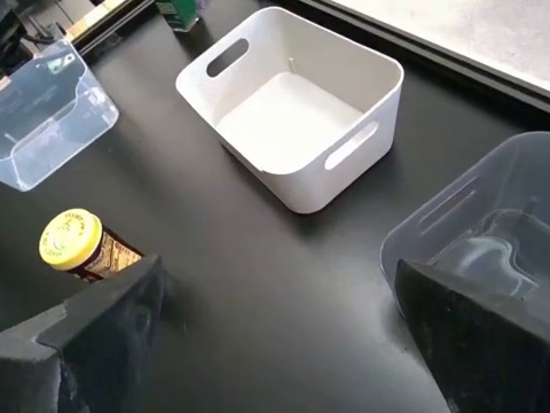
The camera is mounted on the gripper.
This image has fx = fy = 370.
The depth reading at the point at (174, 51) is 581 millimetres.
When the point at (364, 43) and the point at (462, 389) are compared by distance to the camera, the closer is the point at (462, 389).
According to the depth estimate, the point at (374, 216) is 341 millimetres from the camera.
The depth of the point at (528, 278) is 280 millimetres.
